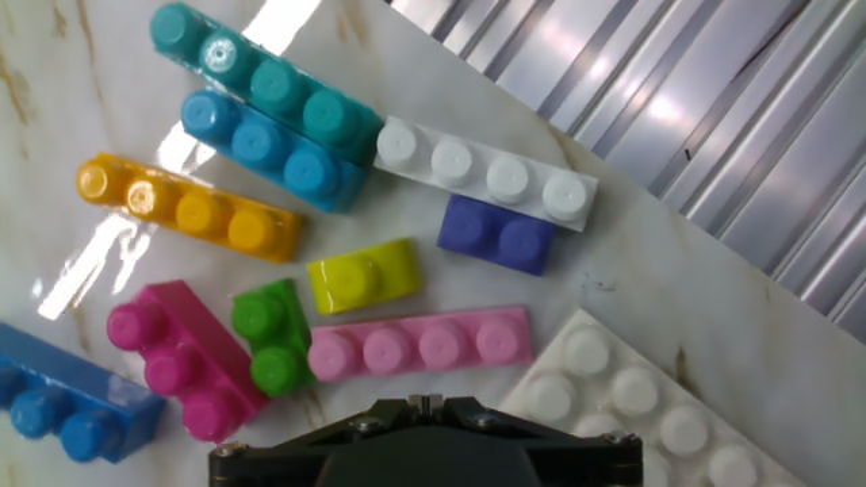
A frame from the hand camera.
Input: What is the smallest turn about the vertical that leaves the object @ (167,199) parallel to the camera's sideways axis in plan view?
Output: roughly 18 deg
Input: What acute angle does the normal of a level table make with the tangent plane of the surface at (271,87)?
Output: roughly 83 deg
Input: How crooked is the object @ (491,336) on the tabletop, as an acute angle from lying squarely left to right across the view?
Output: roughly 7 deg
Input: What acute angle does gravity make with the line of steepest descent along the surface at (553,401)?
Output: roughly 86 deg
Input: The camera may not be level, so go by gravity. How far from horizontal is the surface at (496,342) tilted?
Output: roughly 6 deg
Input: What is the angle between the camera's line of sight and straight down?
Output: roughly 6 deg
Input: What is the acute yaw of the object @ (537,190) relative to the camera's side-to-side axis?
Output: roughly 18 deg
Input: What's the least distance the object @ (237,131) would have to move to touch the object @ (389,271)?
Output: roughly 2.5 cm
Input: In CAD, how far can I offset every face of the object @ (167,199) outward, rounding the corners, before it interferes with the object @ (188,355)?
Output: roughly 3.1 cm
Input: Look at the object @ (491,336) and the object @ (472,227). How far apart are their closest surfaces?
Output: roughly 2.1 cm
